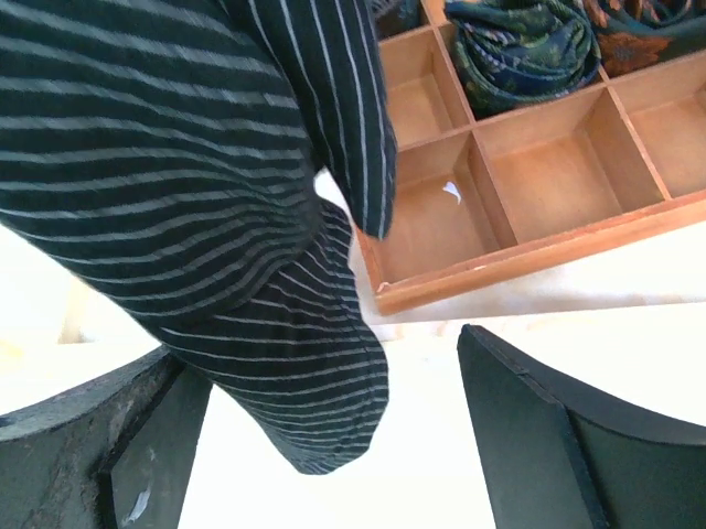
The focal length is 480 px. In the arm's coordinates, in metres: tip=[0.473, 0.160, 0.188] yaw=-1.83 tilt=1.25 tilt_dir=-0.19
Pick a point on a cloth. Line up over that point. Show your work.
Cloth: pixel (526, 50)
Where the gripper would land: (395, 393)
Error right in the picture ≈ 0.090 m
Error up in the picture ≈ 0.184 m
Picture right, in the arm's axes = (cos(yaw), sin(yaw)) = (cos(-1.83), sin(-1.83)) = (-0.256, -0.967)
Picture up, in the arm's axes = (-sin(yaw), cos(yaw)) = (0.967, -0.256)
Move = error right × picture right + error up × picture up = 0.090 × (-0.256, -0.967) + 0.184 × (0.967, -0.256) = (0.155, -0.134) m
Goal = tip + move = (0.473, 0.160) + (0.155, -0.134) = (0.628, 0.026) m
Length of the move = √(0.155² + (-0.134)²) = 0.205 m
Lined up before the move (within 0.02 m)? 0.205 ≥ 0.02, so no
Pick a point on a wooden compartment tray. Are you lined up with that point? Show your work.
Wooden compartment tray: pixel (678, 143)
Where the gripper would land: (395, 393)
Error right in the picture ≈ 0.195 m
Error up in the picture ≈ 0.158 m
Picture right, in the arm's axes = (cos(yaw), sin(yaw)) = (cos(-1.83), sin(-1.83)) = (-0.256, -0.967)
Picture up, in the arm's axes = (-sin(yaw), cos(yaw)) = (0.967, -0.256)
Move = error right × picture right + error up × picture up = 0.195 × (-0.256, -0.967) + 0.158 × (0.967, -0.256) = (0.103, -0.229) m
Goal = tip + move = (0.473, 0.160) + (0.103, -0.229) = (0.576, -0.069) m
Length of the move = √(0.103² + (-0.229)²) = 0.251 m
Lined up (within 0.02 m)? 0.251 ≥ 0.02, so no
